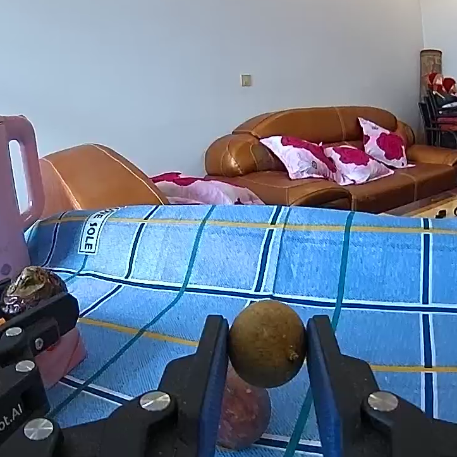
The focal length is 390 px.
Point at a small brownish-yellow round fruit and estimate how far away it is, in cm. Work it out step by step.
Location: (267, 331)
Opposite edges: (267, 299), (267, 387)
Span in the image = 387 − 299 = 88 px
Real span ≈ 2.7 cm
Depth = focal length × real span ÷ span in the image = 390 × 2.7 ÷ 88 = 12.0 cm
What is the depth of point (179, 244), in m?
0.41
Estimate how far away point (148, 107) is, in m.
2.31
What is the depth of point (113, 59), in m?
2.10
